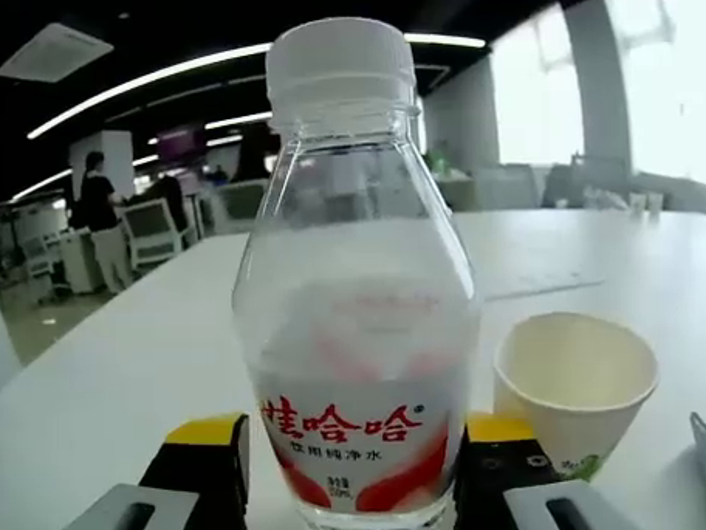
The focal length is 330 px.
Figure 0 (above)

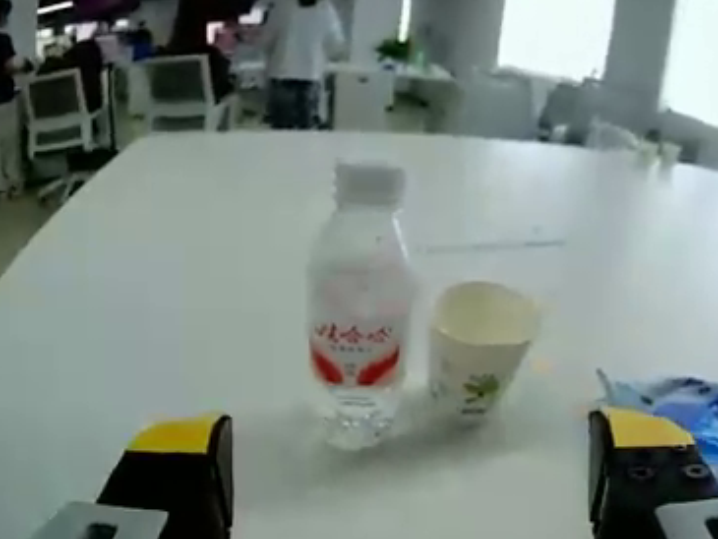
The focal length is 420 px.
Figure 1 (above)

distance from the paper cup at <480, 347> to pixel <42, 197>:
345.2 cm
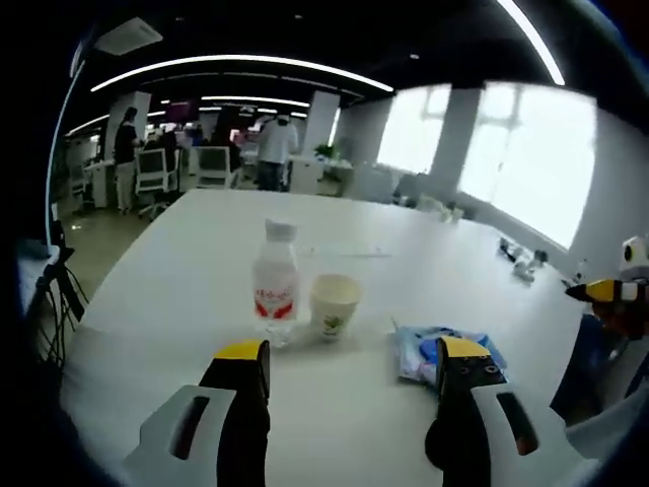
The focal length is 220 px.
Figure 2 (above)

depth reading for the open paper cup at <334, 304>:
25.9 cm
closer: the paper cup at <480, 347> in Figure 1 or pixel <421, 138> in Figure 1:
The paper cup at <480, 347> in Figure 1
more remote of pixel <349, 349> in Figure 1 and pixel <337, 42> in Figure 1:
Pixel <337, 42> in Figure 1
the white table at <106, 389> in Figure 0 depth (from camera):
21.5 cm
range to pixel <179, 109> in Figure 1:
223.7 cm
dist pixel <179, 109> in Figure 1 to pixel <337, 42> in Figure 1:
115.0 cm
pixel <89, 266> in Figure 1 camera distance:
40.3 cm
